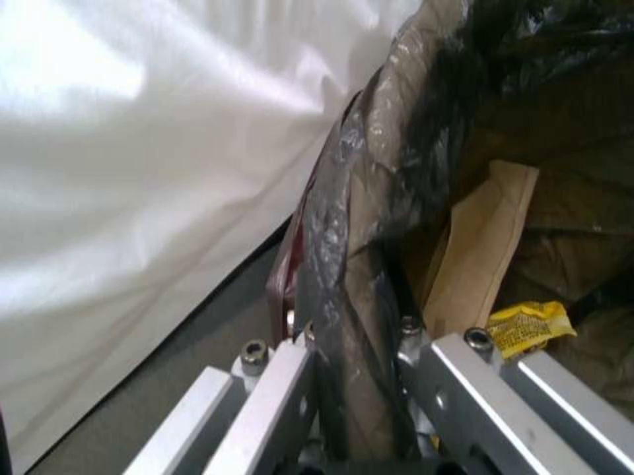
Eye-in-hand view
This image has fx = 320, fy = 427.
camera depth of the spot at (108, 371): 0.270 m
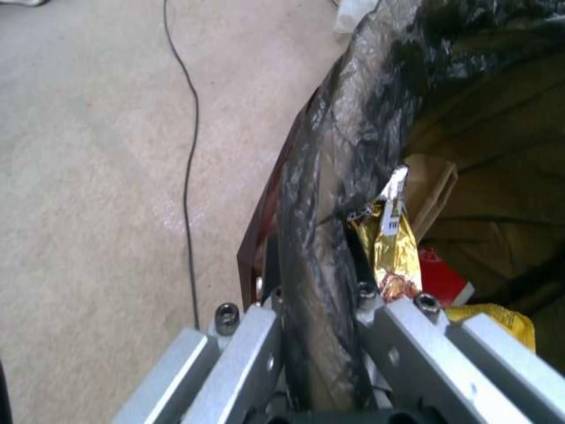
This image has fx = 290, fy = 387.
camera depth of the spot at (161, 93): 0.798 m
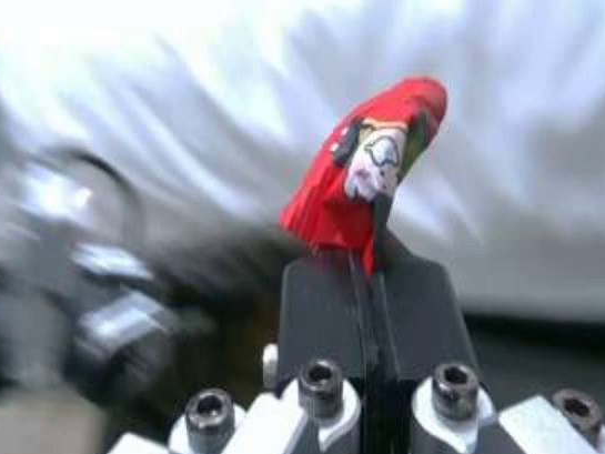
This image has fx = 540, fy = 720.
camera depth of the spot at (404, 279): 0.122 m
